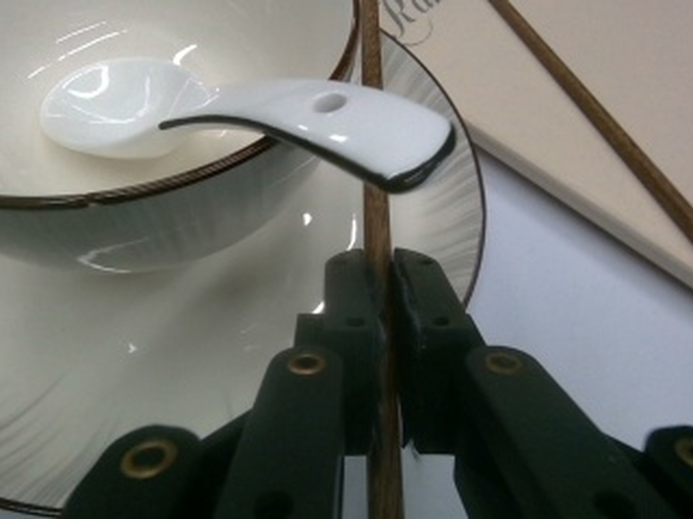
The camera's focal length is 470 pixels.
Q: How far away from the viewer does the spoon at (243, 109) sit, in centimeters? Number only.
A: 8.5
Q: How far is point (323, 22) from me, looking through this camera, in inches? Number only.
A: 4.7
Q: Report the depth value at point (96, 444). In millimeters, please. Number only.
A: 117
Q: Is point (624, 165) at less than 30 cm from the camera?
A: Yep
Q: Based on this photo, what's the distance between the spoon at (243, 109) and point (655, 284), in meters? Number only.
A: 0.165
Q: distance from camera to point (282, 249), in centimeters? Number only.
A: 15.3
